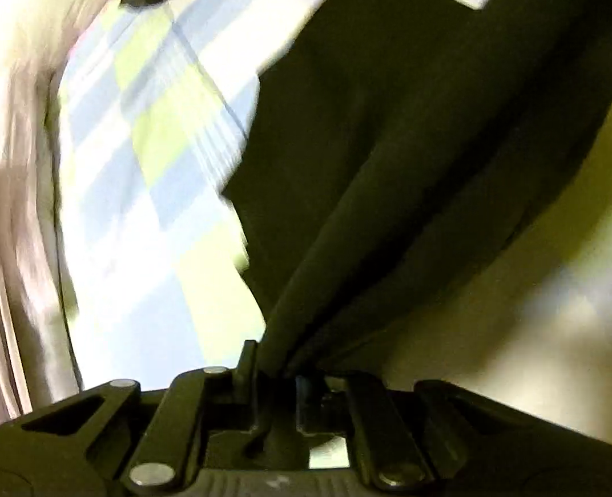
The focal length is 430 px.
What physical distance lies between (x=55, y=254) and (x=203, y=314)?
0.396 m

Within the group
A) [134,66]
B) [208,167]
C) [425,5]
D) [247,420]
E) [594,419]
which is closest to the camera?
[247,420]

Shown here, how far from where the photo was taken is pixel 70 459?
6.1 cm

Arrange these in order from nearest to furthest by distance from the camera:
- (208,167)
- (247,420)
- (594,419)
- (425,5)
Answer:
(247,420) < (594,419) < (425,5) < (208,167)

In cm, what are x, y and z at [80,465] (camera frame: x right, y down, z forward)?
(-3.9, 3.7, 5.9)

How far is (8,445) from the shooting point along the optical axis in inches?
2.35

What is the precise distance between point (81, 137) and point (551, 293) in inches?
33.26

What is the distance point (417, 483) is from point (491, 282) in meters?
0.271

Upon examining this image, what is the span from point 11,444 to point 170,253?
0.470m

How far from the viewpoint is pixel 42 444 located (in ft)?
0.206

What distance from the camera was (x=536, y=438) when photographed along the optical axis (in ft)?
0.223

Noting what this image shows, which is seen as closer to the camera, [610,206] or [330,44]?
[610,206]

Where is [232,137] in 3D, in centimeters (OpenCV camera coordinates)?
(-8.8, -13.4, 50.0)

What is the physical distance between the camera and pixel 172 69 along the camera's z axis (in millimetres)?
623

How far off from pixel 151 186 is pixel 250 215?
22.4 cm

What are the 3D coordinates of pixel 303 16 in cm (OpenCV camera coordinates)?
(-0.1, -29.5, 48.7)

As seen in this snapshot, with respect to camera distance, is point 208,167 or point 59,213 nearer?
point 208,167

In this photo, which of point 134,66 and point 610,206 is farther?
point 134,66

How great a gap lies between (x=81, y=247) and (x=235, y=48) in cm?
41.4

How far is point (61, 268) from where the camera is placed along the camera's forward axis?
0.675 metres

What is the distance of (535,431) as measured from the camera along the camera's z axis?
7.1 centimetres

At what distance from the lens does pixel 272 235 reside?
1.344 ft

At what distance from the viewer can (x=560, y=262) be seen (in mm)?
274
